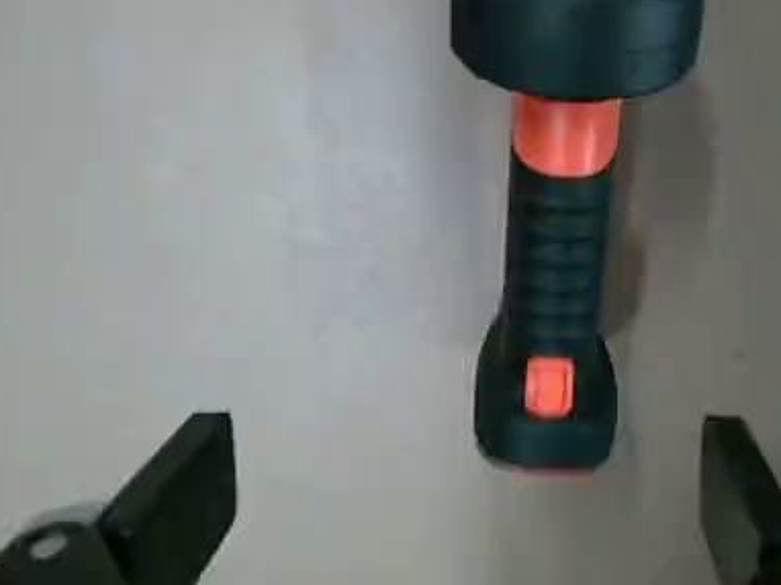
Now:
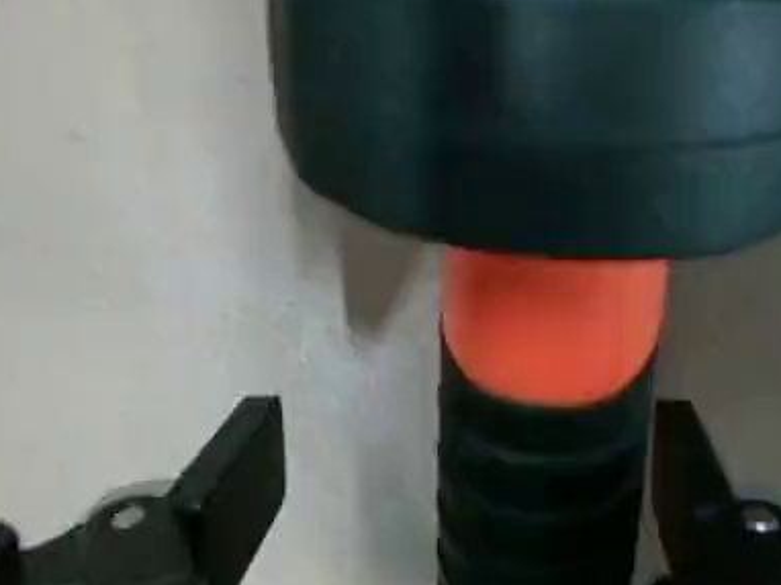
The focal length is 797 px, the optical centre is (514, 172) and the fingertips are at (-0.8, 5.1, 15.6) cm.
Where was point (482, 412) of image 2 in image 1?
[531, 178]
